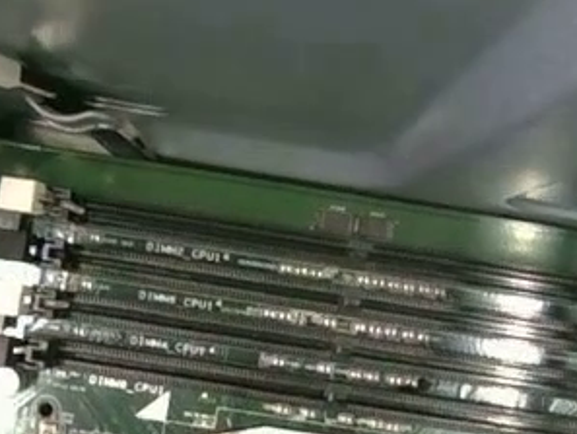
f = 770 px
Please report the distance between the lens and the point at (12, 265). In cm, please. Estimated at 14.6 cm.
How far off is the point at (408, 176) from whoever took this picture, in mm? Its depth is about 155 mm.
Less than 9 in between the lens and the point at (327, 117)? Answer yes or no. yes
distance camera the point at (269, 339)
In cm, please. Its depth is about 16.5 cm.
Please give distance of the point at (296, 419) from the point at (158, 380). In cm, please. Roughly 3.1 cm.
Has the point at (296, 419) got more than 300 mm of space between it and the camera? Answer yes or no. no
